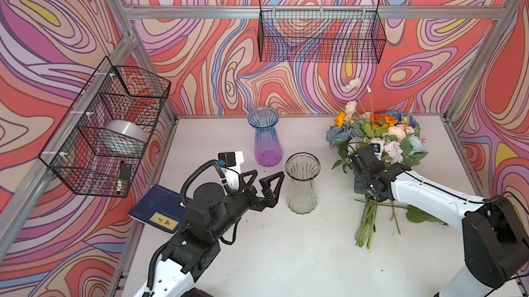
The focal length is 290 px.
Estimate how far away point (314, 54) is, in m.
1.085
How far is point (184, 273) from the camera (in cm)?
50.0
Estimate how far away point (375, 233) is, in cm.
91.0
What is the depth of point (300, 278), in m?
0.825
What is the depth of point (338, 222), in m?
0.925
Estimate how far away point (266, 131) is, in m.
0.931
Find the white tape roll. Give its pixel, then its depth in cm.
(125, 138), 71.2 cm
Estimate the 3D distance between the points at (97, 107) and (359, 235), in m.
0.818
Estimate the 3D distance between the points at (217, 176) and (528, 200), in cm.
88.9
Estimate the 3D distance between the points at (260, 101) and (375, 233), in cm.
69.2
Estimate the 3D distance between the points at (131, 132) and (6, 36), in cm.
29.0
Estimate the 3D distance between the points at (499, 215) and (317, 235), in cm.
52.1
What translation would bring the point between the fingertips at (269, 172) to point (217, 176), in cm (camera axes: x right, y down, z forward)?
-9.8, -0.3, -11.4
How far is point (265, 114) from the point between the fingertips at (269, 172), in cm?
30.6
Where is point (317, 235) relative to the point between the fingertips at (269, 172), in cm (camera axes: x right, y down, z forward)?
13.2, 21.4, 18.4
